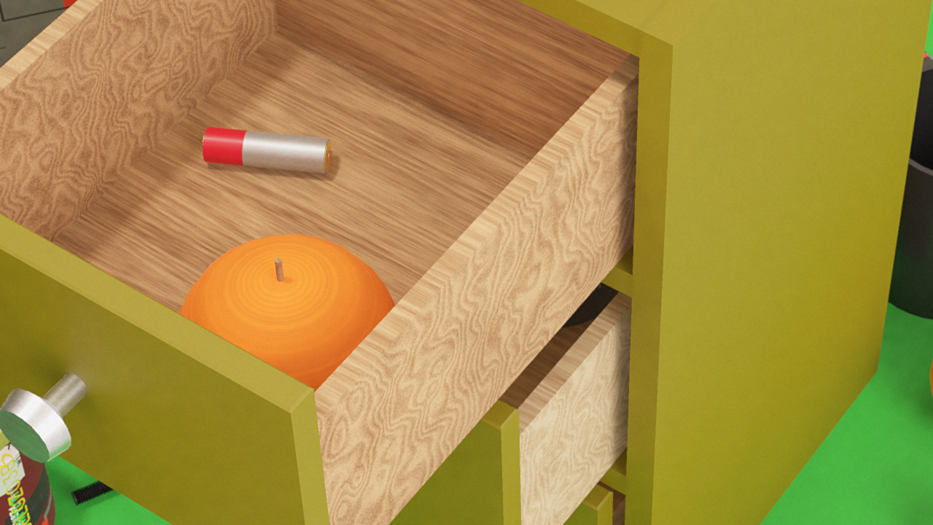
Between the spot at [321, 341] and the battery seen at [267, 150], the nearer to the camera turns out to be the spot at [321, 341].
The 3D distance between the battery seen at [267, 150] and the spot at [321, 341] comes to 16 cm.
The spot at [5, 444] and the spot at [911, 490] sit about 44 cm from each other.
Measured in 3D, the distance from the spot at [4, 477] to the spot at [772, 365] is 36 cm.
The estimated distance from the spot at [873, 340] to the spot at [883, 284] is 4 cm.
